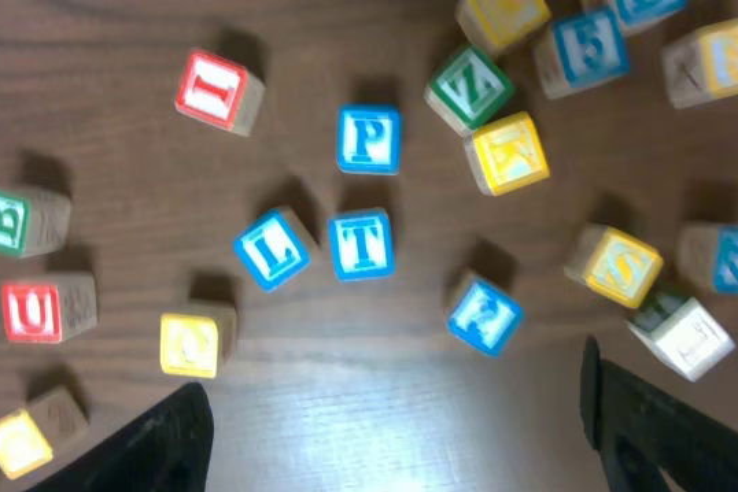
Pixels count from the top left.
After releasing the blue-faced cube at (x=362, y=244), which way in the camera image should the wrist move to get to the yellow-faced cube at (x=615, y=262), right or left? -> right
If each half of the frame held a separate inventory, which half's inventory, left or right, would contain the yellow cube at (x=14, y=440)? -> left
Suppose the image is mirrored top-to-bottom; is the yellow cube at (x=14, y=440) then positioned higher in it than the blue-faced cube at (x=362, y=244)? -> yes
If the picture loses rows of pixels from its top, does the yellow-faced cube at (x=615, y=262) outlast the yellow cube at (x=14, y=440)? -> no
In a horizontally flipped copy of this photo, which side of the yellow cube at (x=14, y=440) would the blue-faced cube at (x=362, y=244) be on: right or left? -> left
